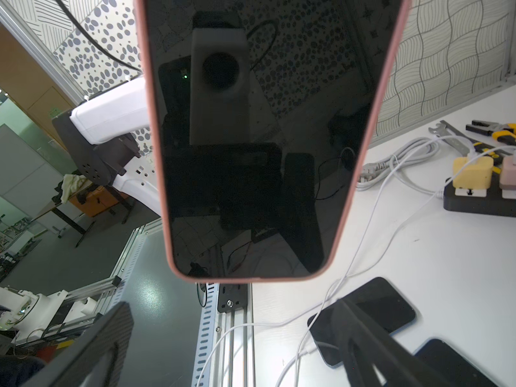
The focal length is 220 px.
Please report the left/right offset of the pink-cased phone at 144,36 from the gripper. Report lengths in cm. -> 2.6 to the left
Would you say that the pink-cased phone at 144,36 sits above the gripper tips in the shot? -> yes
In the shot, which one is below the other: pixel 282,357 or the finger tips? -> pixel 282,357
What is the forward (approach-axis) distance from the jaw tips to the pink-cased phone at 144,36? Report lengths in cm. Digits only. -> 1.3
